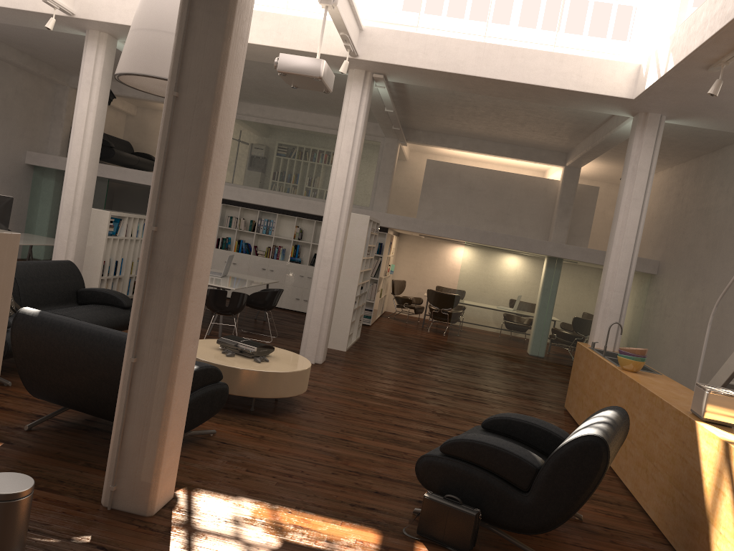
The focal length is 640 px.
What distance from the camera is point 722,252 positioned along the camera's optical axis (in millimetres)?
11978

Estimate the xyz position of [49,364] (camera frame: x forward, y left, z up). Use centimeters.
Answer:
(547, 273, -76)

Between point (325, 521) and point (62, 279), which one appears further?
point (62, 279)

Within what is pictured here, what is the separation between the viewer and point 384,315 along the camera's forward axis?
65.3 ft

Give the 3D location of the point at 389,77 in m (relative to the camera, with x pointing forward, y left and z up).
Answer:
(10.76, -0.38, 3.34)

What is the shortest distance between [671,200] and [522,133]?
403 centimetres

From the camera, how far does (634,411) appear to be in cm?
733

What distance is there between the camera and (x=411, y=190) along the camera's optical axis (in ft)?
68.4

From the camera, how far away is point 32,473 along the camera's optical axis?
4952mm

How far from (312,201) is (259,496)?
38.3 ft

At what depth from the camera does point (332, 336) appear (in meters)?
12.5

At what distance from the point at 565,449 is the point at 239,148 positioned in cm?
1462

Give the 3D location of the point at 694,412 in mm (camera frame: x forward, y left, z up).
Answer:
(5940, -3065, -1276)

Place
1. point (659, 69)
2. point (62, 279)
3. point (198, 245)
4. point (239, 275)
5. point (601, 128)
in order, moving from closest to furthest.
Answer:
point (198, 245), point (659, 69), point (62, 279), point (601, 128), point (239, 275)

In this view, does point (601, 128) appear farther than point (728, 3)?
Yes

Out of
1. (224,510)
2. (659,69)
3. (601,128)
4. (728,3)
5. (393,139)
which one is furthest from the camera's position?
(393,139)

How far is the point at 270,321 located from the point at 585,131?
812cm

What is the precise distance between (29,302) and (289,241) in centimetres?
920

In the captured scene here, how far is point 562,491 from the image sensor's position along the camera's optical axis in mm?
4785

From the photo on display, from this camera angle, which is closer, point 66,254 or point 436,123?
point 66,254

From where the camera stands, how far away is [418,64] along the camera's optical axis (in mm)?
9781

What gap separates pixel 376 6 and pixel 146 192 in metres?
13.7

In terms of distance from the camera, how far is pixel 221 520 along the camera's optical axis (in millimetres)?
4744
